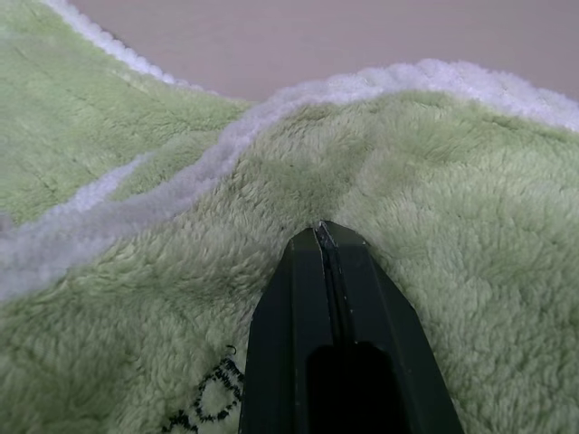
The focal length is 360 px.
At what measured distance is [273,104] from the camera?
114mm

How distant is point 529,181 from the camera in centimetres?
8.8

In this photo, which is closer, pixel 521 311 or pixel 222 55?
pixel 521 311

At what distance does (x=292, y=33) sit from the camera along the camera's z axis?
196 millimetres

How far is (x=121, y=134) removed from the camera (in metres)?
0.119

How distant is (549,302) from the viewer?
0.074m

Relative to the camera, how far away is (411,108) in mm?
103

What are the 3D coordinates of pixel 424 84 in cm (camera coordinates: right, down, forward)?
(4.3, -4.0, 10.8)

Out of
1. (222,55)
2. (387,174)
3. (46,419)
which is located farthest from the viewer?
(222,55)

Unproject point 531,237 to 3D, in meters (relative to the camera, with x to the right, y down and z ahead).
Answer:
(0.055, 0.005, 0.079)

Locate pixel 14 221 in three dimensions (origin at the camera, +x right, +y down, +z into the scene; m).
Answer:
(-0.070, 0.001, 0.092)

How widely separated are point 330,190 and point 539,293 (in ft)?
0.174

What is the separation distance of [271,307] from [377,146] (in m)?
0.058

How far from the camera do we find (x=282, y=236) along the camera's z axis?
91 mm

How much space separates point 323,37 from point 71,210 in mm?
155

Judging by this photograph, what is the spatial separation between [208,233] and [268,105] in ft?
0.166

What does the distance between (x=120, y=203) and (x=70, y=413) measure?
4.8cm

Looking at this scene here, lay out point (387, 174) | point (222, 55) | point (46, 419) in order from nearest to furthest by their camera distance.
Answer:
1. point (46, 419)
2. point (387, 174)
3. point (222, 55)

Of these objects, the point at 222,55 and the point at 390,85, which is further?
the point at 222,55

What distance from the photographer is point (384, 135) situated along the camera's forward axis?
10.3 cm

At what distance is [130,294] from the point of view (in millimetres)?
77

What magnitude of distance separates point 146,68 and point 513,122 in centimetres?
13.4

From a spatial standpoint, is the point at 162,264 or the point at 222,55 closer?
the point at 162,264
